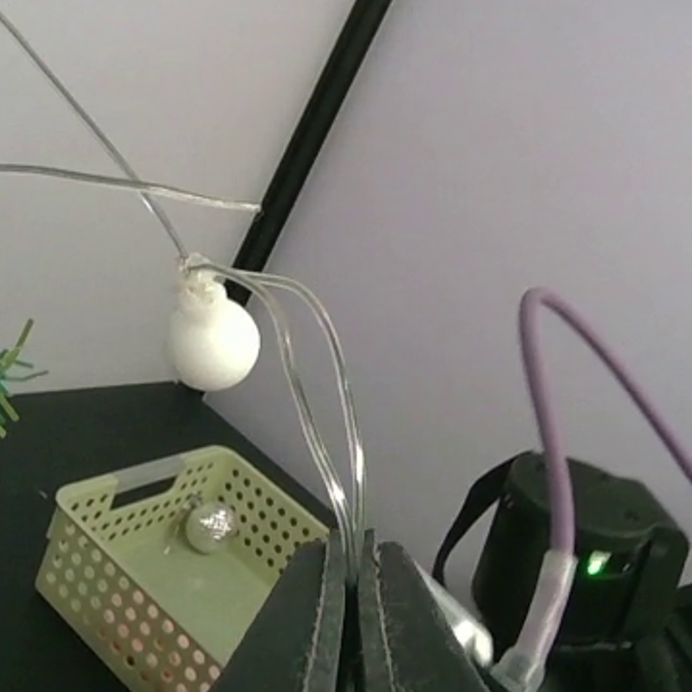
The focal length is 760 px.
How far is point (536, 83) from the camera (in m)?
0.820
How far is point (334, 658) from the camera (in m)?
0.064
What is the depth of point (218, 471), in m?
0.717
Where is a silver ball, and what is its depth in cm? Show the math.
Position in the image: (207, 523)
Endpoints: (186, 538), (234, 514)
Apparent size = √((234 − 186)² + (538 − 514)²) = 54 px
Real size ≈ 4.8 cm
Distance from the camera = focal length × real size ÷ apparent size = 760 × 4.8 ÷ 54 = 67.6 cm
